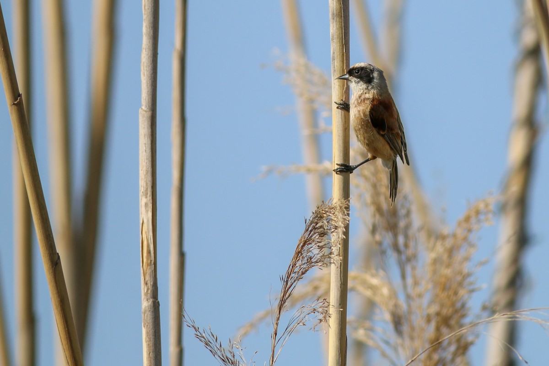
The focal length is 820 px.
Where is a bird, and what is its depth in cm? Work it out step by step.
Position in the image: (374, 121)
Edge pixels: (360, 62), (393, 203)
Size in the image = sqrt((393 - 360)^2 + (203 - 62)^2) = 145 px
True size: about 9.8 cm
Distance = focal length * true size / size in the image = 820 * 9.8 / 145 = 55.4 cm
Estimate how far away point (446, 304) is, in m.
0.537
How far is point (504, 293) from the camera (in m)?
0.643
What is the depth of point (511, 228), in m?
0.655
